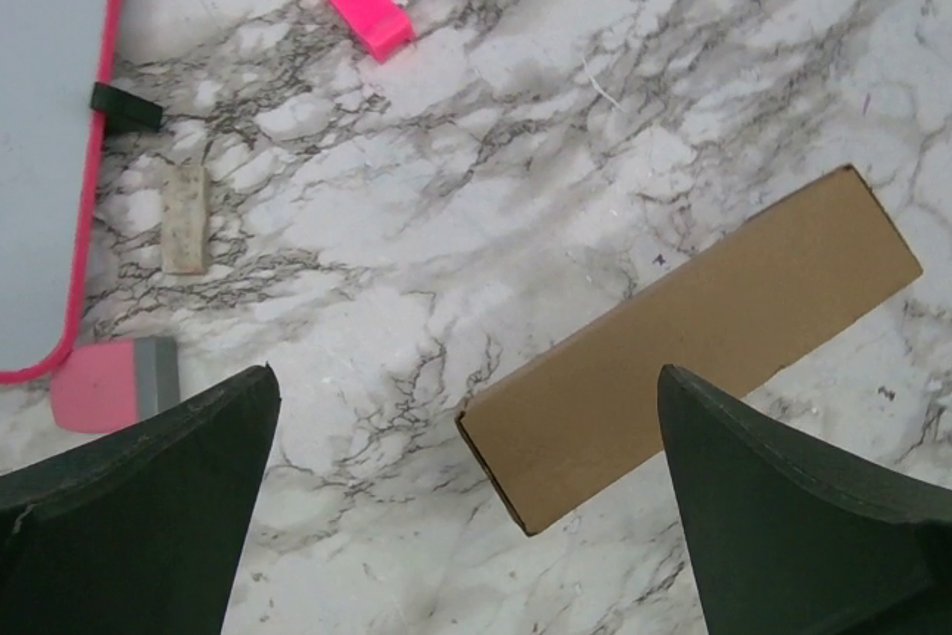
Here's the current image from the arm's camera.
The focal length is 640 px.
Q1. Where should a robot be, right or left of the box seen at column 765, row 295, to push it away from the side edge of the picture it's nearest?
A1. right

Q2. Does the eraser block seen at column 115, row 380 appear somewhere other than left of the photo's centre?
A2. no

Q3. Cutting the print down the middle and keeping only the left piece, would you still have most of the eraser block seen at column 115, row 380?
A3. yes

